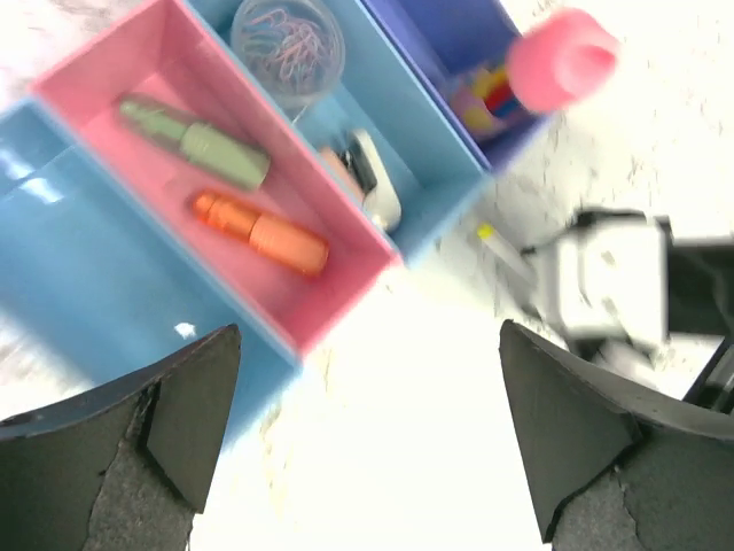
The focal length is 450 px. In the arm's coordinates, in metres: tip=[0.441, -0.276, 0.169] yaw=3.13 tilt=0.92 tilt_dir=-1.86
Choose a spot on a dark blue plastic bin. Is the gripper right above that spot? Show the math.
Dark blue plastic bin: pixel (444, 37)
Where the gripper would land: (296, 305)
Gap right in the picture ≈ 0.100 m
Gap up in the picture ≈ 0.180 m
Picture right, in the arm's axes = (cos(yaw), sin(yaw)) = (cos(3.13), sin(3.13)) = (-1.000, 0.012)
Picture up, in the arm's axes = (-sin(yaw), cos(yaw)) = (-0.012, -1.000)
Move = gap right · picture right + gap up · picture up = 0.100 · (-1.000, 0.012) + 0.180 · (-0.012, -1.000) = (-0.102, -0.179) m
Target = tip + move = (0.441, -0.276) + (-0.102, -0.179) = (0.339, -0.455) m
Distance to move = √((-0.102)² + (-0.179)²) = 0.206 m
Lined up (within 0.02 m)? 0.206 ≥ 0.02, so no
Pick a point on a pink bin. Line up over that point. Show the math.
Pink bin: pixel (158, 54)
Where the gripper would land: (296, 305)
Gap right in the picture ≈ -0.077 m
Gap up in the picture ≈ 0.139 m
Picture right, in the arm's axes = (cos(yaw), sin(yaw)) = (cos(3.13), sin(3.13)) = (-1.000, 0.012)
Picture up, in the arm's axes = (-sin(yaw), cos(yaw)) = (-0.012, -1.000)
Move = gap right · picture right + gap up · picture up = -0.077 · (-1.000, 0.012) + 0.139 · (-0.012, -1.000) = (0.075, -0.140) m
Target = tip + move = (0.441, -0.276) + (0.075, -0.140) = (0.516, -0.416) m
Distance to move = √(0.075² + (-0.140)²) = 0.159 m
Lined up before moving (within 0.02 m)? 0.159 ≥ 0.02, so no
